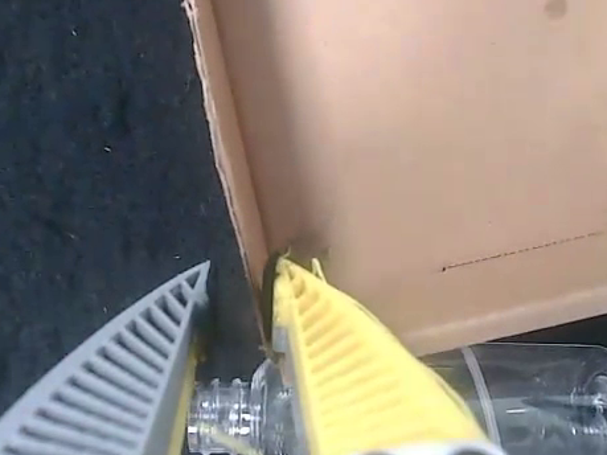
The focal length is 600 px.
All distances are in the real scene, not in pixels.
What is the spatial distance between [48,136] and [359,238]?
0.098 meters

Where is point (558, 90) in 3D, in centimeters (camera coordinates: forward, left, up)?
(18.1, -7.6, 4.1)

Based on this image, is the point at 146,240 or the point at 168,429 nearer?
the point at 168,429

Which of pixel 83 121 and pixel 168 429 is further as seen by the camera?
pixel 83 121

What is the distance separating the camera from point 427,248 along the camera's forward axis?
18.2 centimetres

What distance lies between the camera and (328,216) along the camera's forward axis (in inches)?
7.11

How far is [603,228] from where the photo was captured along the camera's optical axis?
183 mm

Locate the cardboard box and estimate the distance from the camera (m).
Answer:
(427, 87), 0.180 m

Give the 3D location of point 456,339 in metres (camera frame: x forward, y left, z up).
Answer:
(0.149, -0.037, -0.027)

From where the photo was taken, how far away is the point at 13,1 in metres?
0.175

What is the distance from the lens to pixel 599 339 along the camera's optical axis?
0.591ft

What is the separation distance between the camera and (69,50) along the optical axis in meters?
0.176

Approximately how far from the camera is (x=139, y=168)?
177 millimetres

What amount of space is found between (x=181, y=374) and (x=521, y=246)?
0.116m

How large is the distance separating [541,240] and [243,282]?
0.292ft

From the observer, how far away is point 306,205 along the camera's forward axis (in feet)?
0.592
